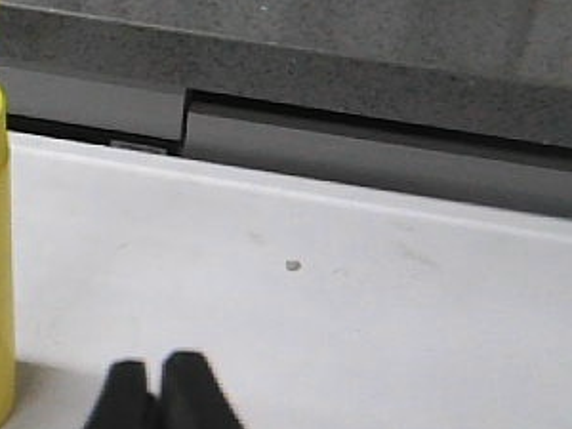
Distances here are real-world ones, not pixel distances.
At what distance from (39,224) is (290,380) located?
17.7 cm

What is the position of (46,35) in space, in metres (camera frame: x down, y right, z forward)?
(-0.110, -0.146, 0.561)

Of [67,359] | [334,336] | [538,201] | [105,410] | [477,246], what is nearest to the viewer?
[105,410]

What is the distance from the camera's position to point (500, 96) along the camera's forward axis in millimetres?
564

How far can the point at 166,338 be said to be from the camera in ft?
1.573

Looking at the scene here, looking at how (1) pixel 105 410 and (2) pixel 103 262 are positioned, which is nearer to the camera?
(1) pixel 105 410

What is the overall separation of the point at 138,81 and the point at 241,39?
3.08 inches

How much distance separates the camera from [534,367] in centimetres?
50.7

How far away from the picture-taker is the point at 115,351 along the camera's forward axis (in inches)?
18.32

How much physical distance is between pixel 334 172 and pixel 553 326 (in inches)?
6.54

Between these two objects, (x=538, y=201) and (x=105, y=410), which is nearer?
(x=105, y=410)

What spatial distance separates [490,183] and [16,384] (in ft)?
1.081

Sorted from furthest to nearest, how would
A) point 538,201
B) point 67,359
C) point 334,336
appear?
point 538,201 > point 334,336 > point 67,359

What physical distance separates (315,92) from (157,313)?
17.1 centimetres

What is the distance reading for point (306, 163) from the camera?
2.034ft

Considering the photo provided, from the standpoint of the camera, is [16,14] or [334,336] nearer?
[334,336]

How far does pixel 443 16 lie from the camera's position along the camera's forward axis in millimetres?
620

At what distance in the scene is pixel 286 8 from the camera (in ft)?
1.968

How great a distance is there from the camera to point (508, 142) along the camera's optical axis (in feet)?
2.015

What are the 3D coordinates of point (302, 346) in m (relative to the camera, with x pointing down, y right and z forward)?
(0.067, 0.008, 0.492)

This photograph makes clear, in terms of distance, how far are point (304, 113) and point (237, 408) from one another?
9.02 inches

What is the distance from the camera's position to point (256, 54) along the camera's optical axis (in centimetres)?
55.9

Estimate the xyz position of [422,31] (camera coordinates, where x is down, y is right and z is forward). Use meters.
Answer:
(-0.114, 0.084, 0.596)
